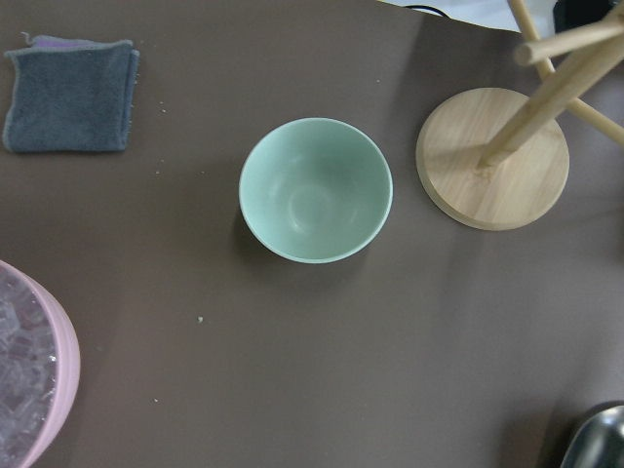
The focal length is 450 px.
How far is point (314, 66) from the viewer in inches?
18.93

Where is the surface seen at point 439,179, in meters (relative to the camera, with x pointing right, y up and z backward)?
(0.123, 0.051, -0.442)

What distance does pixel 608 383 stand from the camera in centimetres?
40.9

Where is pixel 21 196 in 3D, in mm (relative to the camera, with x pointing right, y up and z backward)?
(-294, 36, -454)

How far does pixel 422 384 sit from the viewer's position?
412 mm

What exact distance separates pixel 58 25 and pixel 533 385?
613mm

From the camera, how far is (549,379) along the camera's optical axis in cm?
41.1

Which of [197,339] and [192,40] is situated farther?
[192,40]

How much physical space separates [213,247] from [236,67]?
19.5cm

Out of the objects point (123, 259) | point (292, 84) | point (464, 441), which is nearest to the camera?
point (464, 441)

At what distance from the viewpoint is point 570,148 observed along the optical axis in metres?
0.459

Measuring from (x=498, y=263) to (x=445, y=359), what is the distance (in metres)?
0.106

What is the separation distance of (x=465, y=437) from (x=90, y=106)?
0.484 metres

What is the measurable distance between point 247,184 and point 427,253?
0.185m

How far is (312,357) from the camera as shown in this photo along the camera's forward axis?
418 millimetres

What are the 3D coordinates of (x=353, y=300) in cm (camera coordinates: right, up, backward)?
(3.8, -6.5, -42.8)

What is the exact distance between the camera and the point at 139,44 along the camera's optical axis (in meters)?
0.489

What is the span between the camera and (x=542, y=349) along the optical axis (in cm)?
41.7

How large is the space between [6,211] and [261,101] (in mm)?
280

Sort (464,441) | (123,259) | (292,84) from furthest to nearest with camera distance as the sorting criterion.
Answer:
(292,84) → (123,259) → (464,441)

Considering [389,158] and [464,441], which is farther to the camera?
[389,158]

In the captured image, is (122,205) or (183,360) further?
(122,205)

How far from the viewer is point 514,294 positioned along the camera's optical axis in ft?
1.404
